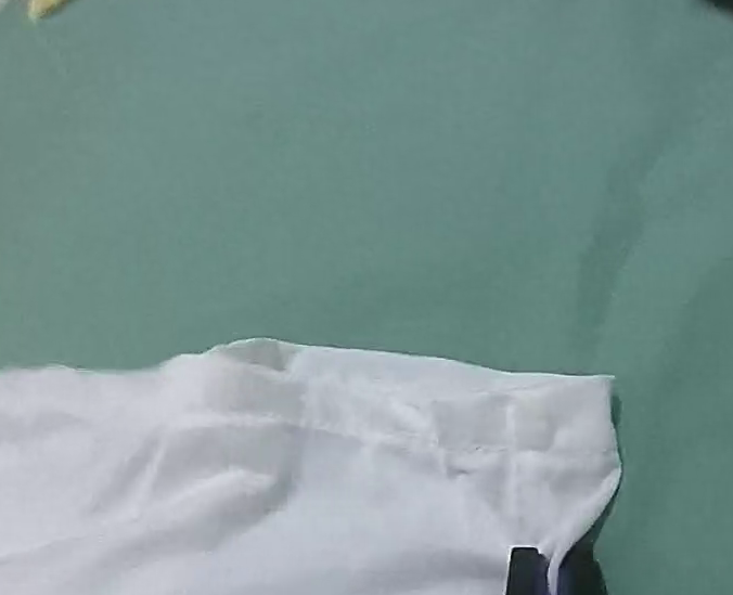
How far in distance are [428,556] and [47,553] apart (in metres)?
0.111

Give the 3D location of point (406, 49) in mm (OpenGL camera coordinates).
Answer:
(12, 106, -272)

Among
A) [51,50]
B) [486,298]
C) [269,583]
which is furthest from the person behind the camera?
[51,50]

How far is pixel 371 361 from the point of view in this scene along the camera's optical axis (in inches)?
6.39

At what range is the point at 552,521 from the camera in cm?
12.1

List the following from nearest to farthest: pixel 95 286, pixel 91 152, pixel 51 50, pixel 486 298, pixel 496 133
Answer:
1. pixel 486 298
2. pixel 496 133
3. pixel 95 286
4. pixel 91 152
5. pixel 51 50

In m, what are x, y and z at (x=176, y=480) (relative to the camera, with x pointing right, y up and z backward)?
(-0.049, -0.043, -0.159)

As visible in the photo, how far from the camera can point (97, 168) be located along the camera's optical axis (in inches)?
12.15

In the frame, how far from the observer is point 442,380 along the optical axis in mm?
151

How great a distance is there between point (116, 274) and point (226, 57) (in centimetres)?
15.2

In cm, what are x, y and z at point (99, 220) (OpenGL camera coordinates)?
(-11.7, 3.6, -27.2)

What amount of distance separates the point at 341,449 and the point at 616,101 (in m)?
0.142

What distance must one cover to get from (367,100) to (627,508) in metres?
0.186

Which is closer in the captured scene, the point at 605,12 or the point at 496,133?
the point at 496,133

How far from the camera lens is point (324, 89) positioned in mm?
271

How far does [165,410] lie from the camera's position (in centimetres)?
17.0

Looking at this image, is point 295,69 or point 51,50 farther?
point 51,50

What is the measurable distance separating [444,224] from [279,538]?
0.320ft

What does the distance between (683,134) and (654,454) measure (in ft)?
0.355

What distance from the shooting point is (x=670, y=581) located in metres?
0.107

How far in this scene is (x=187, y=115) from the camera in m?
0.305

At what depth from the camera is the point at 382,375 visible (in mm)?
158

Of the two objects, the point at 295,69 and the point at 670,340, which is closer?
the point at 670,340
